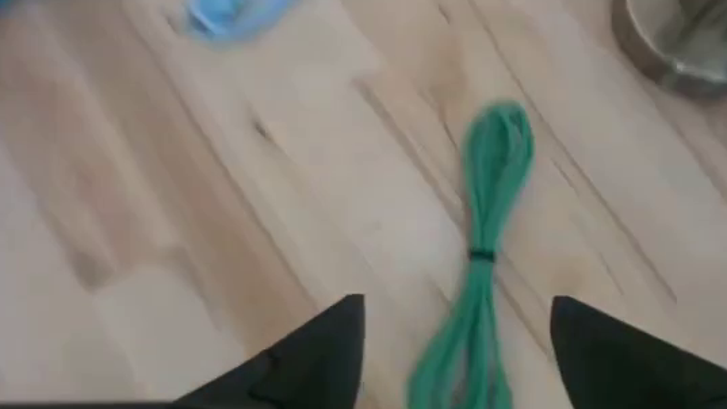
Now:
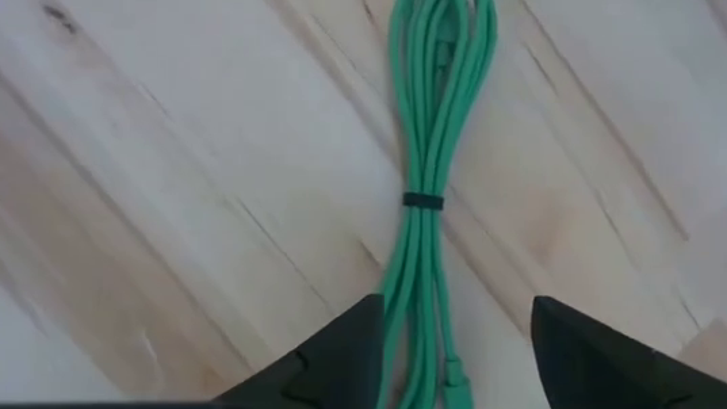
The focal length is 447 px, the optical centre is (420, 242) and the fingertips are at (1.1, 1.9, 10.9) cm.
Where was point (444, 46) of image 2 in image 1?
[499, 159]
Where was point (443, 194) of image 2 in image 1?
[496, 250]
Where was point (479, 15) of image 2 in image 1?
[523, 140]
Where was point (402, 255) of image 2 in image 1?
[466, 295]
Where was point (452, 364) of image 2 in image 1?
[499, 378]
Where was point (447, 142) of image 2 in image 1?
[500, 216]
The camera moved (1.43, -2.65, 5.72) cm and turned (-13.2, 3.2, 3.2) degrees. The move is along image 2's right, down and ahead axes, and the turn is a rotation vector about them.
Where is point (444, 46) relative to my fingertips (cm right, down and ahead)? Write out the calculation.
Same point in image 1: (499, 159)
Lens distortion: small
With the camera's turn undone = (499, 159) rotated by (13.2, -3.2, -3.2) degrees = (470, 43)
Disparity in x = 470 - 444 = 26 px
Pixels from centre = 470 - 420 = 50 px
Depth = (focal length · move right - pixels from centre · move ahead) / disparity = (447 · 1.43 - 50 · 5.72) / 26 = (639.21 - 286) / 26 = 353.21 / 26 = 13.6 cm
Right of the camera = (x - centre x) · depth / focal length = (444 - 420) · 13.6 / 447 = 0.7 cm
Down from the camera = (y - centre y) · depth / focal length = (46 - 242) · 13.6 / 447 = -6.0 cm
Offset = (right, down, depth) - fingertips = (0.7, -6.0, 13.6) - (1.1, 1.9, 10.9) = (-0.4, -7.9, 2.7) cm
Between the fingers? no
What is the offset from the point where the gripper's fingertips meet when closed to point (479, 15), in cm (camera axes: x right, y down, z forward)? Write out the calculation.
Same point in image 1: (523, 140)
Lens distortion: small
With the camera's turn undone = (523, 140) rotated by (13.2, -3.2, -3.2) degrees = (495, 20)
Disparity in x = 495 - 479 = 16 px
Pixels from centre = 495 - 420 = 75 px
Depth = (focal length · move right - pixels from centre · move ahead) / disparity = (447 · 1.43 - 75 · 5.72) / 16 = (639.21 - 429) / 16 = 210.21 / 16 = 13.1 cm
Right of the camera = (x - centre x) · depth / focal length = (479 - 420) · 13.1 / 447 = 1.7 cm
Down from the camera = (y - centre y) · depth / focal length = (15 - 242) · 13.1 / 447 = -6.7 cm
Offset = (right, down, depth) - fingertips = (1.7, -6.7, 13.1) - (1.1, 1.9, 10.9) = (0.6, -8.6, 2.2) cm
Between the fingers? no
